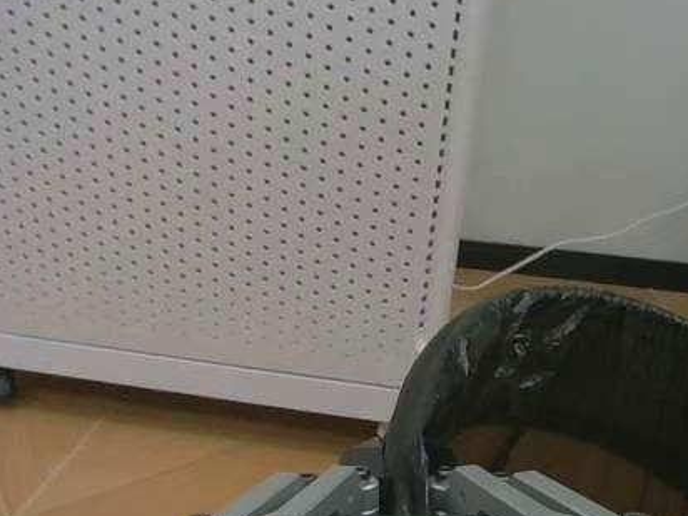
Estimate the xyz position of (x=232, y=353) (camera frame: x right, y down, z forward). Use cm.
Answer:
(-11.4, 9.9, 67.9)

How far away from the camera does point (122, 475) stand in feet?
2.193

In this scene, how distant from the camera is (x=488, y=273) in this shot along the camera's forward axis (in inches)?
51.01

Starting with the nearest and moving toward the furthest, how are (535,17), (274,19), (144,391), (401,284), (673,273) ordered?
(274,19)
(401,284)
(144,391)
(535,17)
(673,273)

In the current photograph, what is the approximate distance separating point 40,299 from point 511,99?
0.870 m

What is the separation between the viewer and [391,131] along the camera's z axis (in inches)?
22.89

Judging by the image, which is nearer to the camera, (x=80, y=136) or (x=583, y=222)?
(x=80, y=136)

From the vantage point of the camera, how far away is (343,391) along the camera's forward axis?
670 millimetres

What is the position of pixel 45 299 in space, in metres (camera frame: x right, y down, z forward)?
(-0.313, 0.045, 0.697)

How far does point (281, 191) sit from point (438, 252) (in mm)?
156

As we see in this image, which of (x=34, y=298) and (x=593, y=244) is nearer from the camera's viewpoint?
(x=34, y=298)

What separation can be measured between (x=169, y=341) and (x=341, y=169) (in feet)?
0.855

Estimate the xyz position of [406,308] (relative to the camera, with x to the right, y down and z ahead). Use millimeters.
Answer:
(60, 49, 631)

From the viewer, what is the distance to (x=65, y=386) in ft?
2.674

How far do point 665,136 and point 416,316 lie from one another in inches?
31.65

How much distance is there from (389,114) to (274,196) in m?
0.130

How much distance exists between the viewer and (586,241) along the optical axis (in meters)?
1.269

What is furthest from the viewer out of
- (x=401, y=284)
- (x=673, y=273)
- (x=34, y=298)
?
(x=673, y=273)

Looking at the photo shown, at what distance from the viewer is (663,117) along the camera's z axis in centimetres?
117.9

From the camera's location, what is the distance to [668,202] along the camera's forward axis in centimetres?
122.5

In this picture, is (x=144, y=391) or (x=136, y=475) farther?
(x=144, y=391)

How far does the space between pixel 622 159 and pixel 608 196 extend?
7.1 cm

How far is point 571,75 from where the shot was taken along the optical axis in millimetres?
1180
